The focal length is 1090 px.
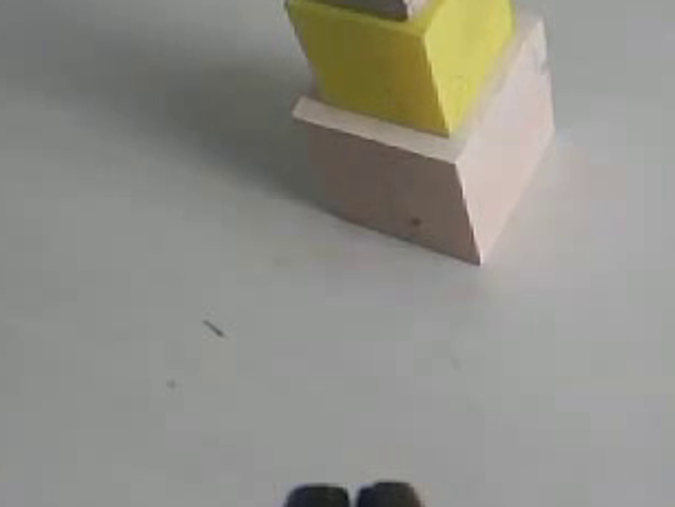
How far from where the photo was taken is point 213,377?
0.49 meters

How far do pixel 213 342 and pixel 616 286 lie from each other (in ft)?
0.60

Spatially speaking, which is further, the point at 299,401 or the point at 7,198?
the point at 7,198

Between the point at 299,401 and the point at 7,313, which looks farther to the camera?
the point at 7,313

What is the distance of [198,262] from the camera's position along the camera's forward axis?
0.53m

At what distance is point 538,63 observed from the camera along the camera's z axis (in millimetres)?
468

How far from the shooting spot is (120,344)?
0.52 meters

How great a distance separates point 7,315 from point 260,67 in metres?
0.18

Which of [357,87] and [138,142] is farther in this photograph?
[138,142]

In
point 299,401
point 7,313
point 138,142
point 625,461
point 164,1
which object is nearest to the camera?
point 625,461

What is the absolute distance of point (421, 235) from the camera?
496 mm

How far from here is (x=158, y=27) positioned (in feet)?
2.04

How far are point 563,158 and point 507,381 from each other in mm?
116

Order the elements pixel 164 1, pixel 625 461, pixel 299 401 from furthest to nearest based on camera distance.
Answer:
pixel 164 1 > pixel 299 401 > pixel 625 461

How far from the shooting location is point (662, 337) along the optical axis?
45.3 centimetres

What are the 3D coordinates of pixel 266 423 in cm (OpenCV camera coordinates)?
(-3.1, 7.5, 47.6)

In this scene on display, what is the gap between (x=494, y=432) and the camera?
0.45m

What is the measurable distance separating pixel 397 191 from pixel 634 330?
0.12 metres

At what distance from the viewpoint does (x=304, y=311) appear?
50.2 cm

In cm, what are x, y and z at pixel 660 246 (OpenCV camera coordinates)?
(14.1, -0.3, 47.5)

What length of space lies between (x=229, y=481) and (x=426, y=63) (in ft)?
0.65

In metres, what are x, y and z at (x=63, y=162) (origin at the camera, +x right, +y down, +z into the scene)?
(-0.147, -0.049, 0.586)

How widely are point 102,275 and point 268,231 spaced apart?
86mm
